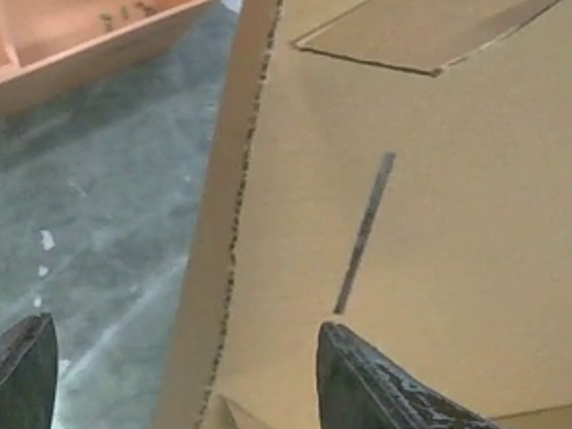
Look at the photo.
Judging by eye, pixel (356, 24) is 18.8 centimetres from the camera.
The distance between the lens and pixel (42, 199) is 26.1 centimetres.
Between pixel (118, 276) and pixel (130, 357), the distance is 2.9 centimetres.
